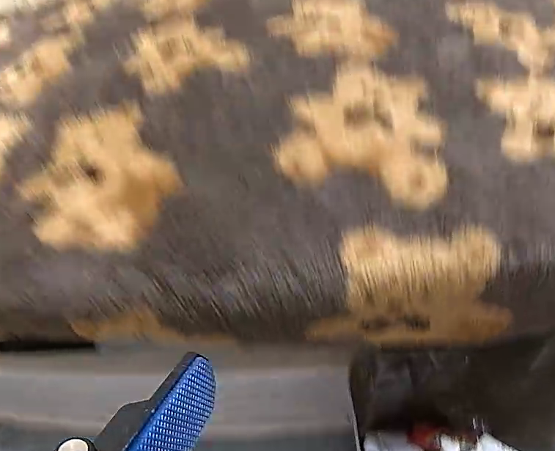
**What's the distance from my viewpoint to the grey blanket near (327, 138) (centimetres)? No need to be exact.**
27

**What's the extra depth of the spot at pixel (45, 410) beyond the spot at pixel (336, 22) (centimetres)? No need to be exact.**
13

**Which of these two is further from the camera: the spot at pixel (358, 163), the spot at pixel (475, 397)?**
spot at pixel (475, 397)

**How far is the spot at pixel (119, 353) from me, looking through this camera (centimetres)? No need to be exact.**
36

**distance camera the spot at pixel (127, 68)
Measure in centimetres. No need to be exact.**
36

